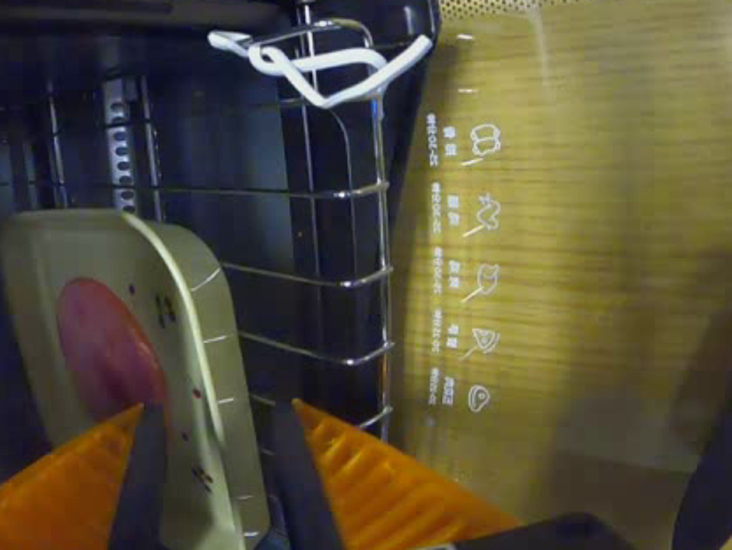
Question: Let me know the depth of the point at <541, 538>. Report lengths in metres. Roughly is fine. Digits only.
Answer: 0.08

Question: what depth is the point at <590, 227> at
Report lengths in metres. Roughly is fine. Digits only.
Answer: 0.18

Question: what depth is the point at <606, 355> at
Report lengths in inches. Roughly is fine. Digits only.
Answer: 7

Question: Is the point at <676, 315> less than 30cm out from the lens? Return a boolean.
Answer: true

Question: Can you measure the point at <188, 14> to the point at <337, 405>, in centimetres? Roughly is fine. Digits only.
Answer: 14

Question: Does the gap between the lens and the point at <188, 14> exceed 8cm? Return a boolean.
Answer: true

